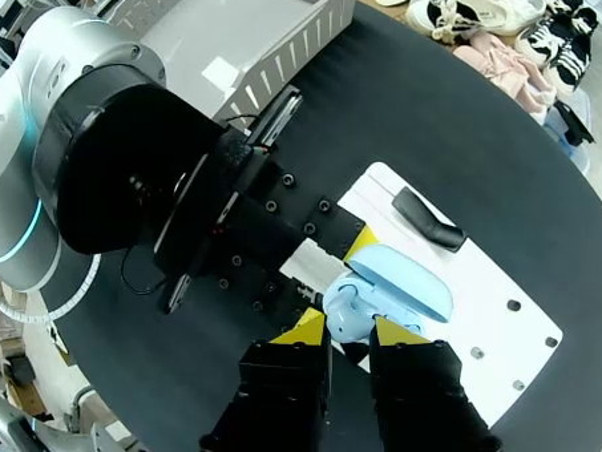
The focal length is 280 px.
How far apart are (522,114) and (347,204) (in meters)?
0.24

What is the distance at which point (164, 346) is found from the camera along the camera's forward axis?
0.28 metres

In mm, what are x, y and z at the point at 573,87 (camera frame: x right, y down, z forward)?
(658, -347, 377)

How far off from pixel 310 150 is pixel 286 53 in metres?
0.10

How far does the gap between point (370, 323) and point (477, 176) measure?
0.725ft

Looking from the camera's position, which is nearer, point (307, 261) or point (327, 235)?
point (327, 235)

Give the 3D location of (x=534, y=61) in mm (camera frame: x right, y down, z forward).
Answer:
(552, -406, 414)

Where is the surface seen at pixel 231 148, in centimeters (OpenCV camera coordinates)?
(-3.2, -3.4, 12.1)

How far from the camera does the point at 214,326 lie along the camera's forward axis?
27.2cm

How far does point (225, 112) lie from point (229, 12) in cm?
23.6

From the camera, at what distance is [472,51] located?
43.2cm

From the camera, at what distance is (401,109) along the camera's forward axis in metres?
0.26

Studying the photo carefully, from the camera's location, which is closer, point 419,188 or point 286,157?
point 419,188

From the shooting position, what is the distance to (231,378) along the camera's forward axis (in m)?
0.27

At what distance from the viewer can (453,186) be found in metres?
0.24

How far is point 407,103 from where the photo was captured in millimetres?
258

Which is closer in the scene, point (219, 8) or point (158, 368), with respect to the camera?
point (158, 368)

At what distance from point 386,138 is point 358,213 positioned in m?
0.08

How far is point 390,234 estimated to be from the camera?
0.24 metres

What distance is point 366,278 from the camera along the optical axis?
11.4cm

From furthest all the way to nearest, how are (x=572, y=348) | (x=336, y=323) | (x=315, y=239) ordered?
(x=572, y=348) → (x=315, y=239) → (x=336, y=323)

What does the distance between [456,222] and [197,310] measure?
0.28 m

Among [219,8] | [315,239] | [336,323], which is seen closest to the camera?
[336,323]
